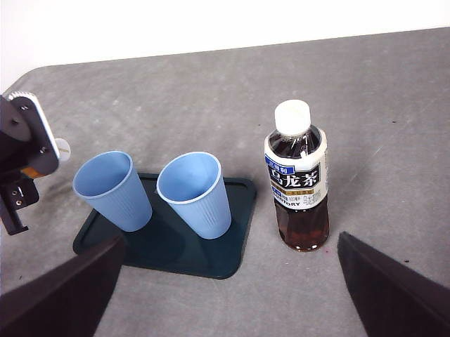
How far sideways must you move the gripper to be aligned with the tray at pixel <166, 246>? In inches, please. Answer: Left: 4 inches
What side-to-side motion aligns the claw with the bottle at pixel <296, 147>? In inches, please. Answer: Right: 2 inches
